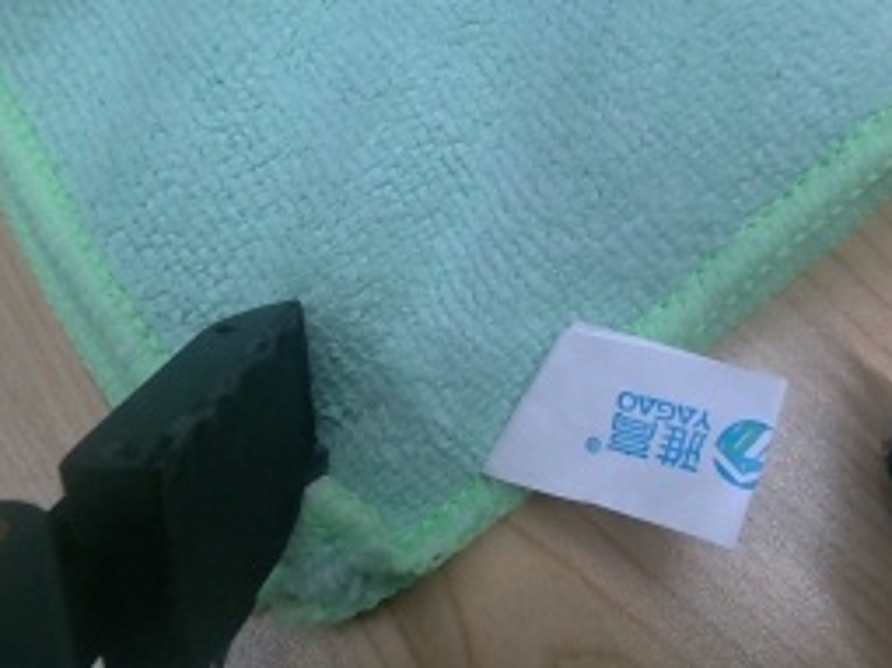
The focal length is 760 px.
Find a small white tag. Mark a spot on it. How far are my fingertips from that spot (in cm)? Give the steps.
Where the fingertips would meet: pixel (597, 348), depth ≈ 11.2 cm
Small white tag: pixel (638, 428), depth ≈ 9.3 cm
Forward = object depth − fingertip depth = 9.3 − 11.2 = -1.9 cm
Right of the fingertips ≈ 0.3 cm
Down from the fingertips ≈ 0.9 cm
Distance = √(forward² + right² + down²) = √((-1.9)² + 0.3² + 0.9²) = 2.1 cm
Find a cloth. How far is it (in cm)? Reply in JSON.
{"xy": [480, 113], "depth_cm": 9.9}
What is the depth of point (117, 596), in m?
0.062
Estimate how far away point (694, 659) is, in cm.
9.4
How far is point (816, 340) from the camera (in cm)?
10.9
